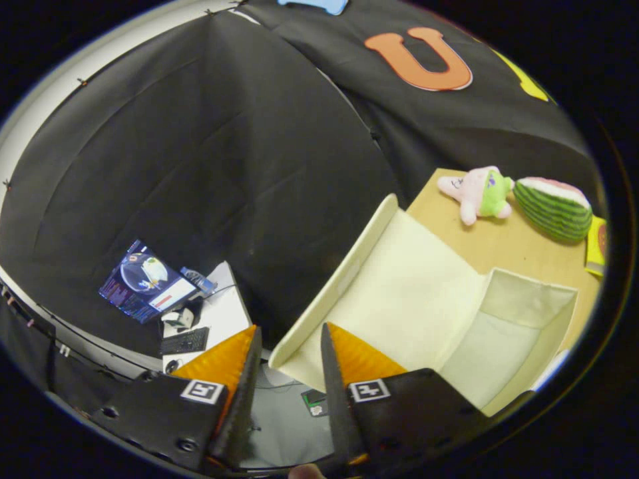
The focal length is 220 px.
- Distance of the lit monitor located at [146, 283] from the lens?
A) 111.3 centimeters B) 192.3 centimeters C) 64.5 centimeters
- C)
- What is the distance between the camera and the point at [328, 119]?
A) 48.3 centimeters B) 78.4 centimeters C) 29.8 centimeters
- B)
- Please give distance of the keyboard located at [184, 341] from the lit monitor located at [146, 283].
A) 3.6 centimeters B) 16.1 centimeters C) 33.9 centimeters D) 7.6 centimeters
- C)
- camera to the point at [115, 223] distance pls
A) 61.7 centimeters B) 43.8 centimeters
- A)
